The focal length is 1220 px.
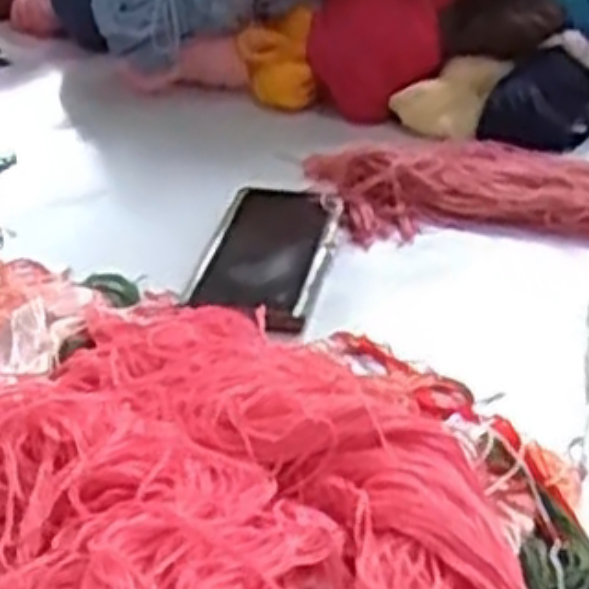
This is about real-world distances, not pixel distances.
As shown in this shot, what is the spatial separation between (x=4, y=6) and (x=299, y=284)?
632mm

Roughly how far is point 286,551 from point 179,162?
55.8 cm

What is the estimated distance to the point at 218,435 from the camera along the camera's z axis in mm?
481

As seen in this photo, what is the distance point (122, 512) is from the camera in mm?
414

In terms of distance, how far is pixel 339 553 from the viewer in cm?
43.3

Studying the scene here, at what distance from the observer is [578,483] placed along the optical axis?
55.6 cm

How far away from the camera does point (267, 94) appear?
3.192 feet

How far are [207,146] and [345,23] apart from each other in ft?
0.48

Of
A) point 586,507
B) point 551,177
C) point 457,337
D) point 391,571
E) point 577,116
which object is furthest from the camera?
point 577,116

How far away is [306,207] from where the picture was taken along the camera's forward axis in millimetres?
808

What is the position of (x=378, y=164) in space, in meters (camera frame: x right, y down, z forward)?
(0.057, -0.089, 0.840)

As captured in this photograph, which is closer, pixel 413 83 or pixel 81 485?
pixel 81 485

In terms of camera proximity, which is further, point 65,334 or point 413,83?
point 413,83

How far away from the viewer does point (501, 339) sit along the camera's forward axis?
0.69m

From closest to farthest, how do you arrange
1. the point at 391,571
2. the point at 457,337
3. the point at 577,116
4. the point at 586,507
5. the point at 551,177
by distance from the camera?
the point at 391,571, the point at 586,507, the point at 457,337, the point at 551,177, the point at 577,116

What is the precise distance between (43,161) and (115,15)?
0.15 meters

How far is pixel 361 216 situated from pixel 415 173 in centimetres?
5.3

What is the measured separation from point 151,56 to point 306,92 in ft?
0.42

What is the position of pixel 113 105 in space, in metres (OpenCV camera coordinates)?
(-0.148, -0.154, 0.993)

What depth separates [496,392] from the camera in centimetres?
64.6

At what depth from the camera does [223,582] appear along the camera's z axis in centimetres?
40.3

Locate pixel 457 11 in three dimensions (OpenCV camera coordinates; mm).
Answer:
(128, -223, 967)

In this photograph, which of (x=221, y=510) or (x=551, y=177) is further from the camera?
(x=551, y=177)
